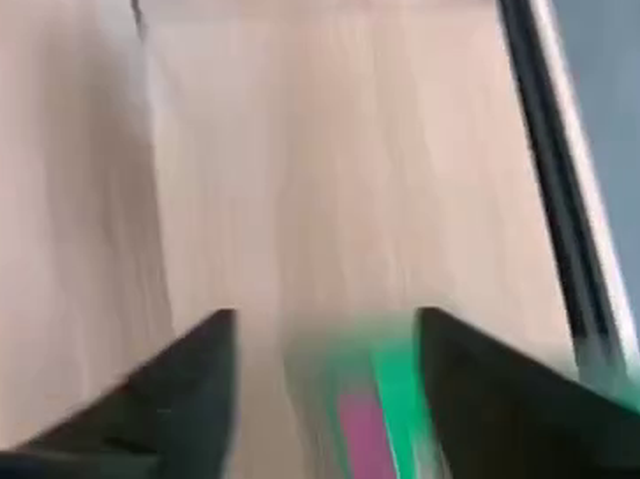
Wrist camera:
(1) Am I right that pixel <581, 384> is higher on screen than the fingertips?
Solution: no
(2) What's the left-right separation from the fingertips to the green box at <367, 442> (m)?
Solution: 0.029 m right
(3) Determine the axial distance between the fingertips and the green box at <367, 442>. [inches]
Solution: 4.6 in
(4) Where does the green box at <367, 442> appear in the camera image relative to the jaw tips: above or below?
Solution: below
